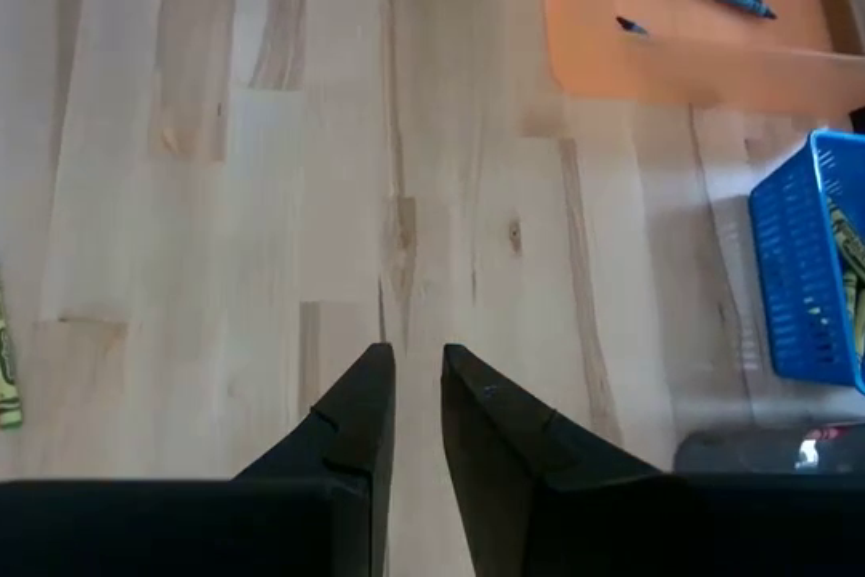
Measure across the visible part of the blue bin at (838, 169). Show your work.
Real size ≈ 14.5 cm
Edges: (821, 130), (821, 382)
Size in pixels = 382 - 130 = 252 px
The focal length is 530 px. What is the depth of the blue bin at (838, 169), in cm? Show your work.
Distance from the camera = focal length * real size / size in pixels = 530 * 14.5 / 252 = 30.5 cm
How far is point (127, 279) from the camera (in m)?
0.271
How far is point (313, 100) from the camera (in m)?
0.313
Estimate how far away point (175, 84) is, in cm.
30.0
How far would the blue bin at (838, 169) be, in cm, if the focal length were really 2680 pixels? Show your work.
Distance from the camera = focal length * real size / size in pixels = 2680 * 14.5 / 252 = 154.2 cm
